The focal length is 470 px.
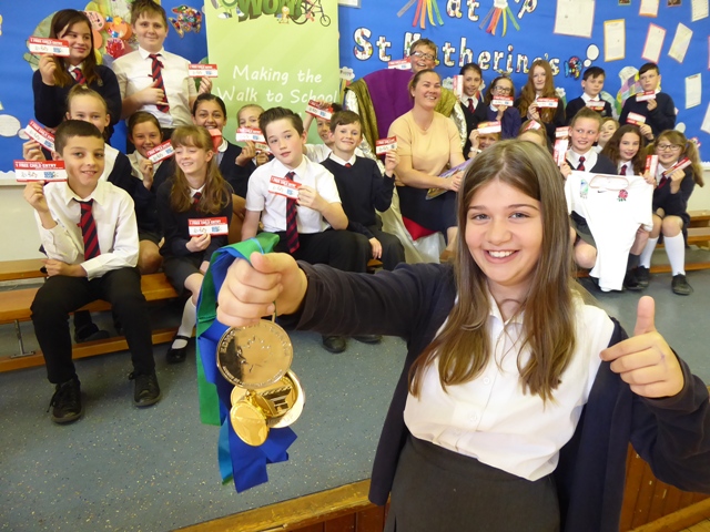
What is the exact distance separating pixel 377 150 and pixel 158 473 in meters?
2.12

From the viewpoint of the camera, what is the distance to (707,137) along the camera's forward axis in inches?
226

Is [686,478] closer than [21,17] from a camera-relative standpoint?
Yes

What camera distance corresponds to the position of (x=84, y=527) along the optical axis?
1.40 m

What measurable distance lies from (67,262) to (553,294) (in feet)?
6.93

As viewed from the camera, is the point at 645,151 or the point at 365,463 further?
the point at 645,151

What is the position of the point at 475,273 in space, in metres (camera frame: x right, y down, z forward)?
(0.25, 0.01, 0.96)

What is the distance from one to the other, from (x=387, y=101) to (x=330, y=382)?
2508mm

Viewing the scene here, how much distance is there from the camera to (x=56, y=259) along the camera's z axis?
2.11 m

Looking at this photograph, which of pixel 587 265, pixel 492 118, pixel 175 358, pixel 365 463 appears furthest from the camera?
pixel 492 118

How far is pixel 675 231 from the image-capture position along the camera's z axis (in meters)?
3.71

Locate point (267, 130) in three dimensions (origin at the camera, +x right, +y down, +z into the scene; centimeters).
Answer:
(-50, -78, 269)

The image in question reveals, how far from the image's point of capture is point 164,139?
298 cm

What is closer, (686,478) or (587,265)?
(686,478)

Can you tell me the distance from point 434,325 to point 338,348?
1.57 metres

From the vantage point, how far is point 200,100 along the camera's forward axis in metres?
3.01

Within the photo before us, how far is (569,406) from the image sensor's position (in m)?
0.90

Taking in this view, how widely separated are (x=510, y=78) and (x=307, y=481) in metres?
4.39

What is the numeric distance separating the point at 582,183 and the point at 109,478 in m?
3.41

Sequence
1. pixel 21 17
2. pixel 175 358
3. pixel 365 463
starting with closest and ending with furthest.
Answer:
pixel 365 463
pixel 175 358
pixel 21 17

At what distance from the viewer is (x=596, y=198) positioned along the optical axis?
3420mm

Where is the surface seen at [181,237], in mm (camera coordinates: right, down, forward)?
(-940, -153, 2531)

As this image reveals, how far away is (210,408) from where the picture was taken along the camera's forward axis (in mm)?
801
